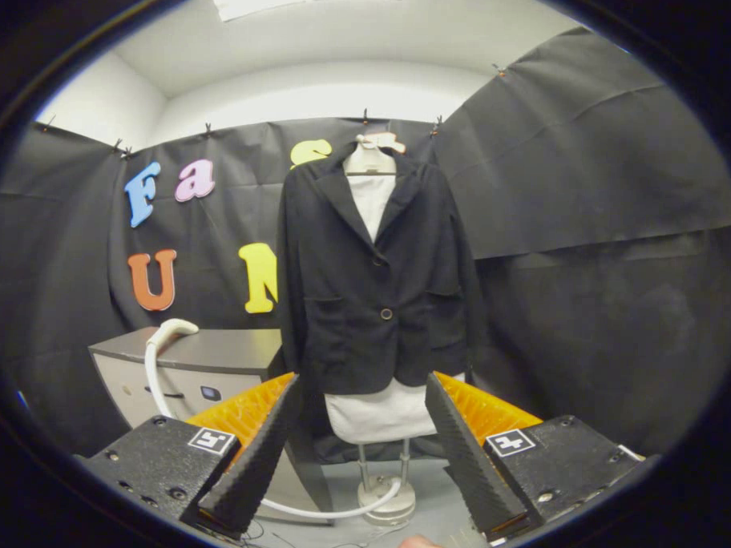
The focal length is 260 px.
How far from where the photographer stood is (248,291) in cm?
99.2

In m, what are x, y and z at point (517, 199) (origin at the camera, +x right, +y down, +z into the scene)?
(0.474, -0.272, 0.676)

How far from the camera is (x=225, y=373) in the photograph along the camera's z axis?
0.419 meters

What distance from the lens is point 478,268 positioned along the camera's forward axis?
0.914 meters

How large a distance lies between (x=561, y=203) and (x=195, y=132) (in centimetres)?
159.0

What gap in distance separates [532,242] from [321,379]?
710 mm

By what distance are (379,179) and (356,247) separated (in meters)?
0.210

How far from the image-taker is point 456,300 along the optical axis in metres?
0.568

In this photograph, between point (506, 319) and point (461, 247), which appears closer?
point (461, 247)

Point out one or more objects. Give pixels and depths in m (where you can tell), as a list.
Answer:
- white steamer hose (151, 367)
- black blazer (376, 280): 0.545 m
- mannequin stand (386, 496)
- grey cabinet (203, 360): 0.434 m

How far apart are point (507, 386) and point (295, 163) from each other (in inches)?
53.20

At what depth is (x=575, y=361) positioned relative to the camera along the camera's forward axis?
0.480 metres

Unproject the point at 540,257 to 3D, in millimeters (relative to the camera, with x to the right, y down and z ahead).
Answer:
(503, -56, 619)

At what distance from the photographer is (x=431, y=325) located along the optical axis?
0.549 meters

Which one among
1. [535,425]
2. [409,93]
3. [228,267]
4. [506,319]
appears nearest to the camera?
[535,425]

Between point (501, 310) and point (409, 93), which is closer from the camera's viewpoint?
point (501, 310)

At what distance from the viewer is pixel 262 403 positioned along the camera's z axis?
0.349 feet

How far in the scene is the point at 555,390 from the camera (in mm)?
534
